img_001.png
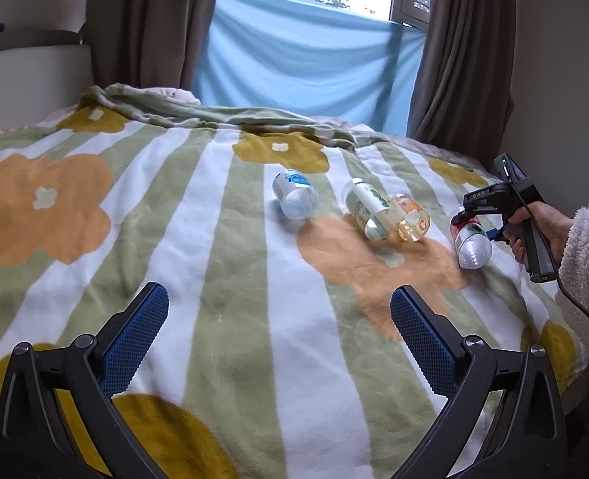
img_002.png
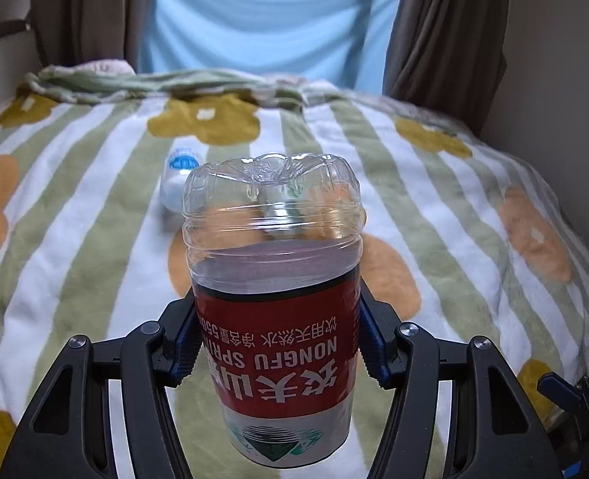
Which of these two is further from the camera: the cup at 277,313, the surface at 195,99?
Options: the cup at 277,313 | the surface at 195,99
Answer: the surface at 195,99
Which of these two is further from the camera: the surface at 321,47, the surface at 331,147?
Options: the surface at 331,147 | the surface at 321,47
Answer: the surface at 321,47
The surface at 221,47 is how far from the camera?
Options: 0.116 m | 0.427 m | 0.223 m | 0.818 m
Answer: 0.818 m
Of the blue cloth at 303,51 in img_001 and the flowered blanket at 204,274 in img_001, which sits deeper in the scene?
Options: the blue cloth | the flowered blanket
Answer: the blue cloth
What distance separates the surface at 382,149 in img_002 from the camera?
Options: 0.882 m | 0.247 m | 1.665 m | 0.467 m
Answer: 0.467 m
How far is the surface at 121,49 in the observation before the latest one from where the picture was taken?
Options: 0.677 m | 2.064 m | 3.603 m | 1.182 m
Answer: 0.677 m
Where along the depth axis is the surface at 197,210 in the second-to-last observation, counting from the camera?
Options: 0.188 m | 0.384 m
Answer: 0.384 m
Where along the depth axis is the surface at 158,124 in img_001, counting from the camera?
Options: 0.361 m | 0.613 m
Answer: 0.613 m
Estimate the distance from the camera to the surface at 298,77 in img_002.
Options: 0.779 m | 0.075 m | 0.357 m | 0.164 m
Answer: 0.779 m
